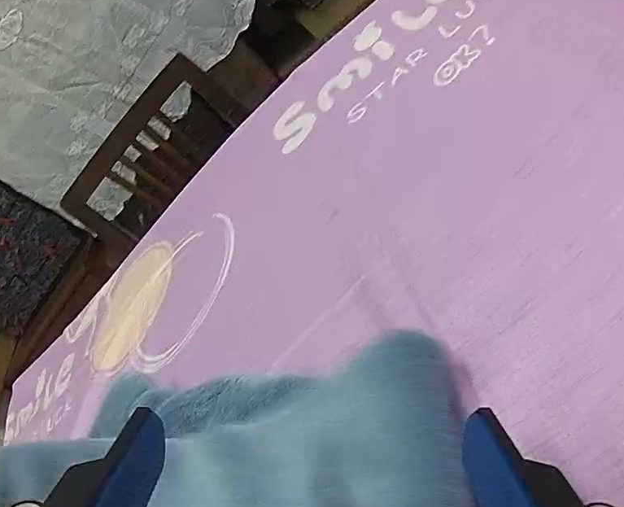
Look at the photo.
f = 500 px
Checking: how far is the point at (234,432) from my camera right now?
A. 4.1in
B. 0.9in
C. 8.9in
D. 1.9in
C
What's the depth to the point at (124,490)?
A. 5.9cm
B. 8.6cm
B
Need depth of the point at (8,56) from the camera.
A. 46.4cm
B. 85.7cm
B
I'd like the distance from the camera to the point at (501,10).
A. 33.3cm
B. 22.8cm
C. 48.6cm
A
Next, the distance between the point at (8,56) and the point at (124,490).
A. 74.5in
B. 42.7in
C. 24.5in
B
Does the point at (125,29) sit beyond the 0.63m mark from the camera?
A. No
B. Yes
B
